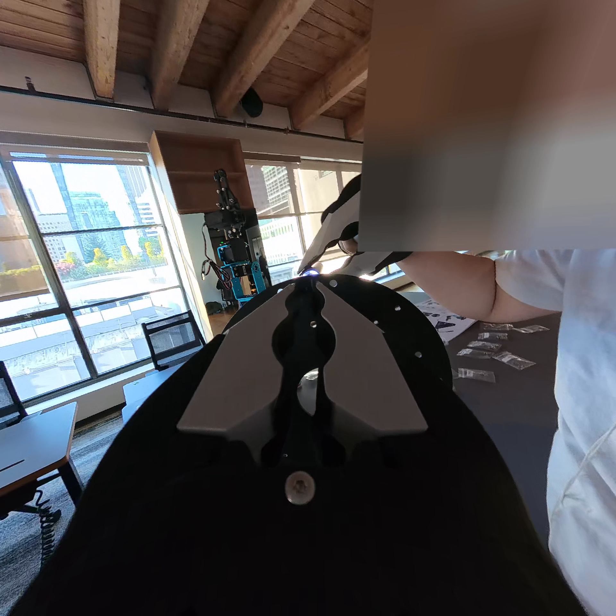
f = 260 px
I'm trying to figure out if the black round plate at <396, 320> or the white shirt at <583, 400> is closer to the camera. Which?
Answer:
The black round plate
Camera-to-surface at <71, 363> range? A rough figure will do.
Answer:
9 ft
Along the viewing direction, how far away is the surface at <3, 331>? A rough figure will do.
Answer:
8 ft
